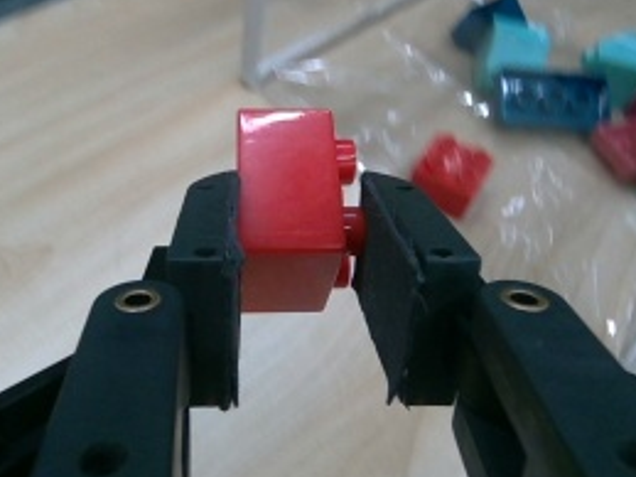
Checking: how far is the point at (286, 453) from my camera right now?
Relative to the camera, the point at (286, 453) sits at a depth of 19.7 centimetres.

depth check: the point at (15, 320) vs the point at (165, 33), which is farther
Between the point at (165, 33) and the point at (15, 320), the one that lies farther from the camera is the point at (165, 33).

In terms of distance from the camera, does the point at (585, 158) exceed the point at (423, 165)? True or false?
True

